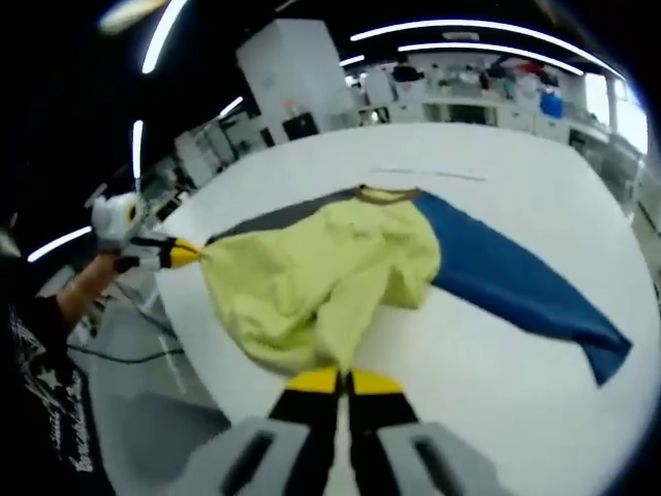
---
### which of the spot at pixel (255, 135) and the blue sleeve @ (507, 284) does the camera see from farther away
The spot at pixel (255, 135)

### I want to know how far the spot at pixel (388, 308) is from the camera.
Approximately 0.24 m

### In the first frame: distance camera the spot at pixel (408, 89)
Approximately 1.64 m

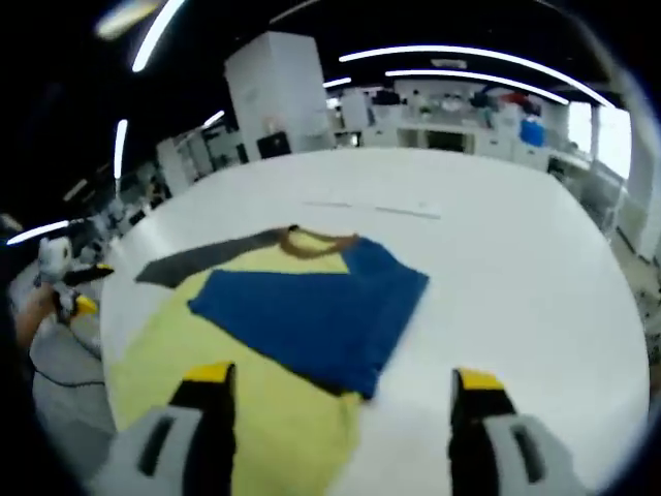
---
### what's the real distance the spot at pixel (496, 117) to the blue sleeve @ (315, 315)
Approximately 2.46 m

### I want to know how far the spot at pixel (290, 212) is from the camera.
Approximately 0.45 m

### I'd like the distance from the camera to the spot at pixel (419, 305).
Approximately 0.21 m

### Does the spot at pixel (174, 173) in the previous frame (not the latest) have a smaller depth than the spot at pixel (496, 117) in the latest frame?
No

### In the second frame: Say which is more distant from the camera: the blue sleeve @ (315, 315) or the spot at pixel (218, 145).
The spot at pixel (218, 145)

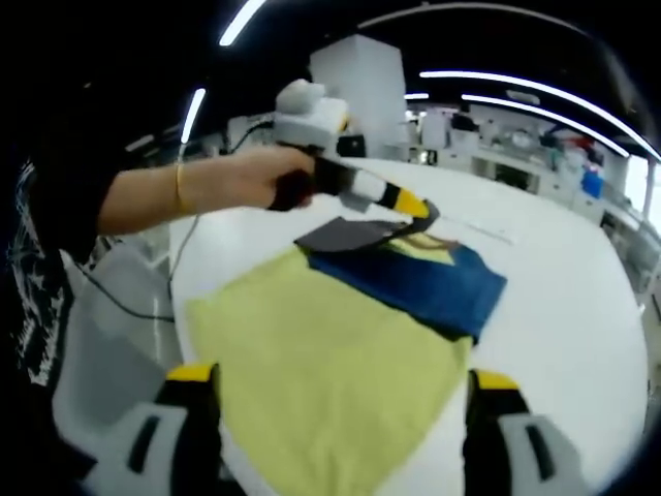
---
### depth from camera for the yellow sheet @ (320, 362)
Approximately 0.22 m

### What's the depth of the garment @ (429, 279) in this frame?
Approximately 0.29 m

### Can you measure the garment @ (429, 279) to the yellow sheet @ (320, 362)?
Approximately 0.19 m

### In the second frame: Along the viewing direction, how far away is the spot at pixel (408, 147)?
Approximately 2.14 m

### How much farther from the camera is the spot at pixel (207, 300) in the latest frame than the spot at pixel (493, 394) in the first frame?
0.18 m

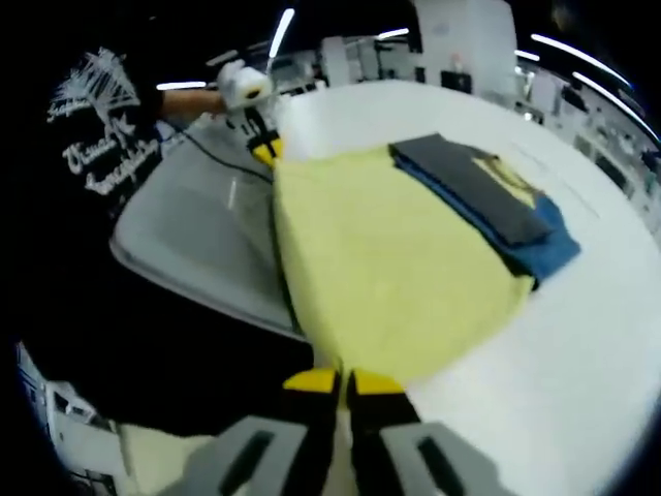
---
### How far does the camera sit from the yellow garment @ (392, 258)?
Approximately 0.20 m

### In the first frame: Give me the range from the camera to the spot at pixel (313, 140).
Approximately 1.11 m

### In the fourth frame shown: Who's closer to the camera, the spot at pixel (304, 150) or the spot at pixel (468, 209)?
The spot at pixel (468, 209)

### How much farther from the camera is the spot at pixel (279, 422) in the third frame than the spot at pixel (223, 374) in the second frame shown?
0.08 m

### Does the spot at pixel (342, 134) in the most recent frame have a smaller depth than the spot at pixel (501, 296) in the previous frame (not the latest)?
No

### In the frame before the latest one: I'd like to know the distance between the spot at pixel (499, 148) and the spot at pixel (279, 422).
Approximately 5.48 m

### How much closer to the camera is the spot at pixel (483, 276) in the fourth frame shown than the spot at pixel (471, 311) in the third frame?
0.06 m

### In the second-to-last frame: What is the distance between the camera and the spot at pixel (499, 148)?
Approximately 3.26 m

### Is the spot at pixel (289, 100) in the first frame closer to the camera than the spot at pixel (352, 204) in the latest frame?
No

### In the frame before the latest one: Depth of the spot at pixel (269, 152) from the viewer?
Approximately 0.17 m

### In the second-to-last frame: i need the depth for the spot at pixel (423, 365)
Approximately 0.20 m

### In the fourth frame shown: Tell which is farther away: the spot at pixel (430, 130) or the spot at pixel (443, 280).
The spot at pixel (430, 130)

